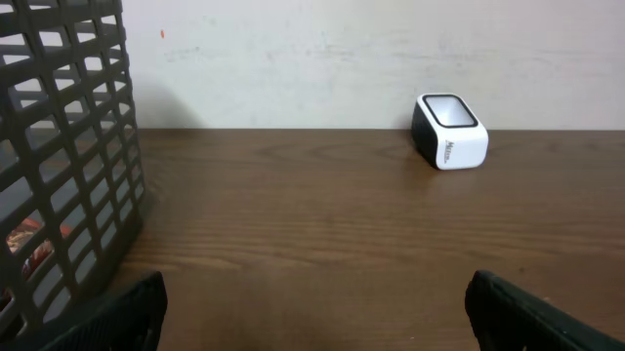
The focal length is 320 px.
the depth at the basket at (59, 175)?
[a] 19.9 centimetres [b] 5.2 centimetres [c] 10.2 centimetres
[a]
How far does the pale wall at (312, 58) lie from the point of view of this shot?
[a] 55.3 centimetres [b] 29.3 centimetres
[a]
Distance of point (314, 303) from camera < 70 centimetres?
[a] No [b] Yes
[b]
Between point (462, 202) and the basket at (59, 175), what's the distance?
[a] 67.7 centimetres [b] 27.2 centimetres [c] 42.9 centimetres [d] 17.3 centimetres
[c]
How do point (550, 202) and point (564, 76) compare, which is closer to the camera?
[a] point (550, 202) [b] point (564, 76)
[a]
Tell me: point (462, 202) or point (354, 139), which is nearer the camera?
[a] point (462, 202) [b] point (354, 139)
[a]
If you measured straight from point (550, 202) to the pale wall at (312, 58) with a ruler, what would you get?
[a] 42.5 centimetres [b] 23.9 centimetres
[a]
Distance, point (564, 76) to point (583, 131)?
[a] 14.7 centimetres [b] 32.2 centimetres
[a]
